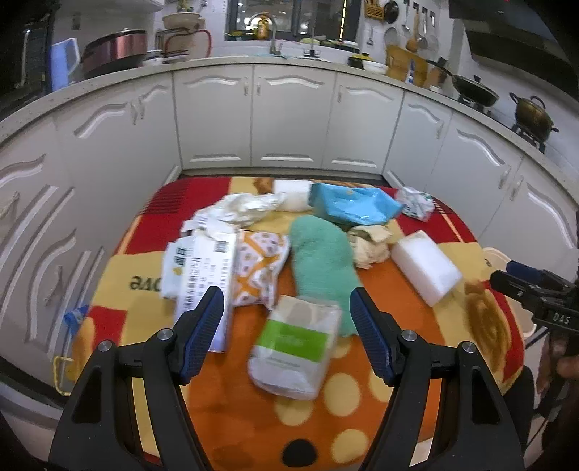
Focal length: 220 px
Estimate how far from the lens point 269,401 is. 13.9 cm.
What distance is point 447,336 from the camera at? 18.1 cm.
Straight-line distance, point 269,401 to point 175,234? 22.2 cm.
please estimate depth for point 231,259 19.5 cm.
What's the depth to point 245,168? 136.2 cm.
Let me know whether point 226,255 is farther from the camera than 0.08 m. Yes.
